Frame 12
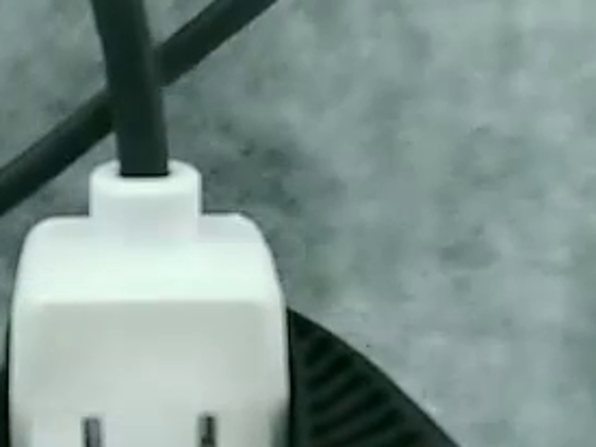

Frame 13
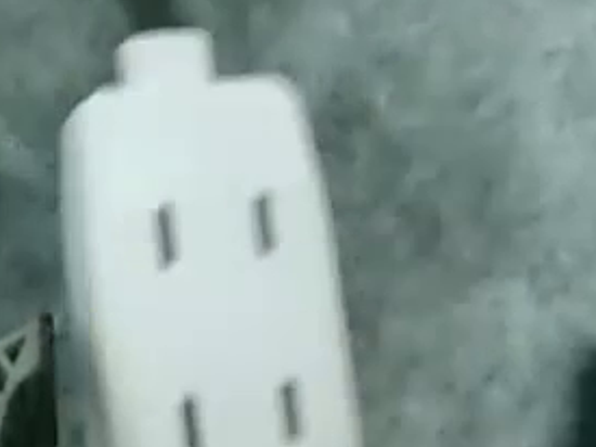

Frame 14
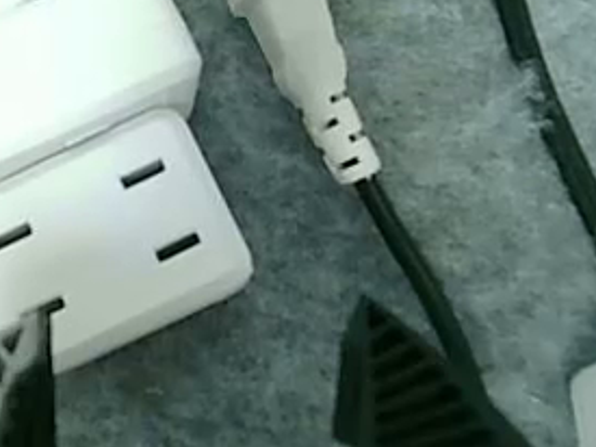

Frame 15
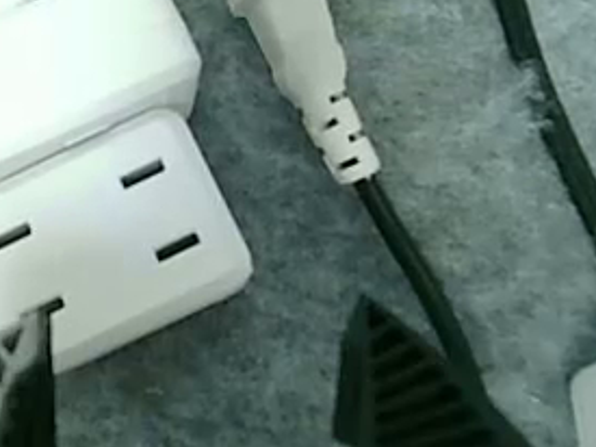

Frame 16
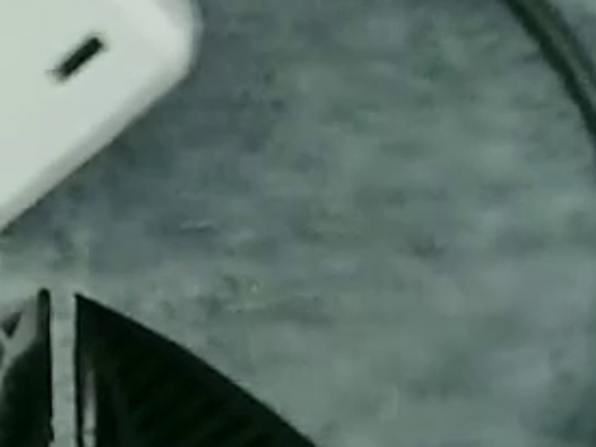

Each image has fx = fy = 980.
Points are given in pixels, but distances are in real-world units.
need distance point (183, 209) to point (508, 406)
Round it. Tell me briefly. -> Best guess: 2 inches.
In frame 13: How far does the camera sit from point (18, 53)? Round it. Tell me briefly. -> Approximately 5 inches.
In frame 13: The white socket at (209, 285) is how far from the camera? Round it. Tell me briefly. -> 5 inches, roughly.
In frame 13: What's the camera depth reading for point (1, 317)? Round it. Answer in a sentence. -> That's 5 inches.
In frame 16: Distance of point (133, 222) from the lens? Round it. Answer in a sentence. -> Its depth is about 4 inches.
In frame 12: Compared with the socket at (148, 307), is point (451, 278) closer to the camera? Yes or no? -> no
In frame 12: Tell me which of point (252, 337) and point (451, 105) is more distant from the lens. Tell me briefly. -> Looks like point (451, 105).
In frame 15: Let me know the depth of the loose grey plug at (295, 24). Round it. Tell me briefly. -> Looks like 5 inches.
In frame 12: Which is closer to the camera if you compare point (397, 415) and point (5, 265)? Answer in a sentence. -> That would be point (397, 415).
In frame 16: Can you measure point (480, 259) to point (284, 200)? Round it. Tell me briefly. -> Around 1 inch.
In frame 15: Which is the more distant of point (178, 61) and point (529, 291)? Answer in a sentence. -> That's point (529, 291).
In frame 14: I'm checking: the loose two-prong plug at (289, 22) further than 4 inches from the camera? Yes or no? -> yes
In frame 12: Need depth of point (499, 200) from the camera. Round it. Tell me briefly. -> Looks like 5 inches.
